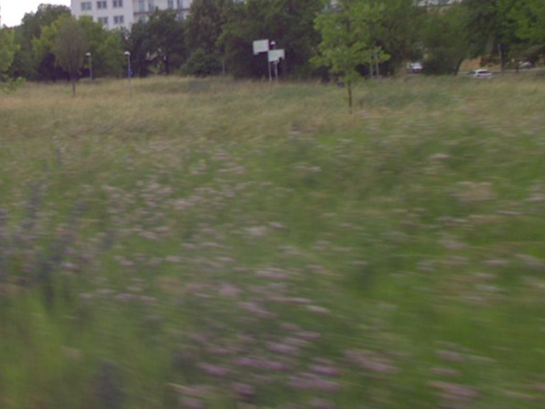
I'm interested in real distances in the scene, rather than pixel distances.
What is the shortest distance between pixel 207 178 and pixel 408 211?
2.40 m

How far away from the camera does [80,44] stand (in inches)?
2446

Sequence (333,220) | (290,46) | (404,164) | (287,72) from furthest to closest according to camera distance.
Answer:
(287,72) > (290,46) > (404,164) > (333,220)

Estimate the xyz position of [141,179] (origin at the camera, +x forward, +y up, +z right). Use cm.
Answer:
(676, 19, -110)

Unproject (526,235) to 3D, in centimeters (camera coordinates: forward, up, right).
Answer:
(448, -13, 123)

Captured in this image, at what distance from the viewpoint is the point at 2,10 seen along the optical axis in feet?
130

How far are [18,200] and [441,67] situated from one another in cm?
6965

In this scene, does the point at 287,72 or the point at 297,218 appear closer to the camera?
the point at 297,218

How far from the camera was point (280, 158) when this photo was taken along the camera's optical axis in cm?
718

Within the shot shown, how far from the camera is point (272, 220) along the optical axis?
588 cm

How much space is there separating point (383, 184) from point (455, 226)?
1.06 metres

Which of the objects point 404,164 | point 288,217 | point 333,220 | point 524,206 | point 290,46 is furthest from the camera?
point 290,46

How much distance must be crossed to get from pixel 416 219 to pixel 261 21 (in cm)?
6986

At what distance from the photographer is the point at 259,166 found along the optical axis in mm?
6525

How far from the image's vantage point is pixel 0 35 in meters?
38.9

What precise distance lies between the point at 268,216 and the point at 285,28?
6552 cm

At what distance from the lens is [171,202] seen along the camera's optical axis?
5406 mm

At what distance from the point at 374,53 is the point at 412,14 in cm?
2007

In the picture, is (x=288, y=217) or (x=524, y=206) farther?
(x=288, y=217)

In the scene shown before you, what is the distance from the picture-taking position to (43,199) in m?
6.27

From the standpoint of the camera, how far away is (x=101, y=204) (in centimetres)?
599

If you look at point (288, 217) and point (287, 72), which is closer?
point (288, 217)

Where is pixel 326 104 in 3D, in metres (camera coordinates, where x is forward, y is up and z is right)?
(34.22, 3.98, 2.11)
